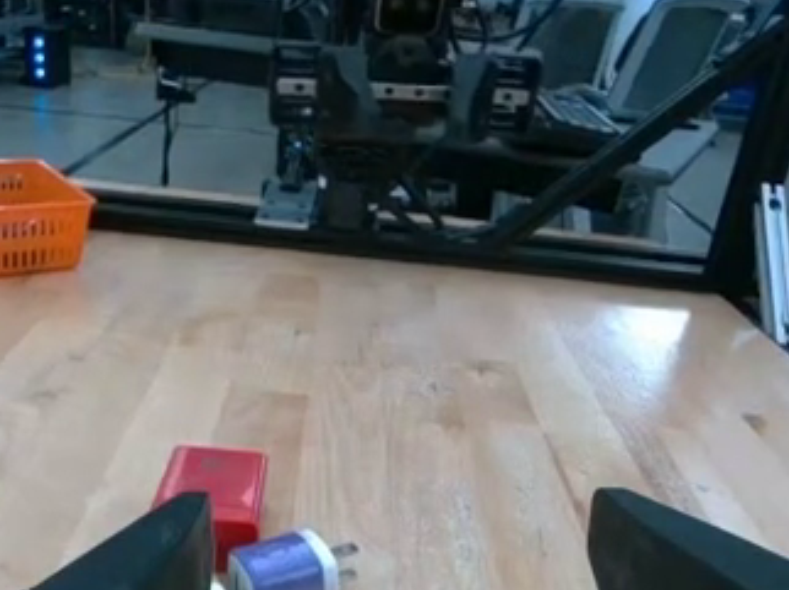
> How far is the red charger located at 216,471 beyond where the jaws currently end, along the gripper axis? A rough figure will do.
Around 0.22 m forward.
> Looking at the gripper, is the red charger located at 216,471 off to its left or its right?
Going by the photo, left.
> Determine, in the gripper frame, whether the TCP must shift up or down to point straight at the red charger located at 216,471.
Shift down.
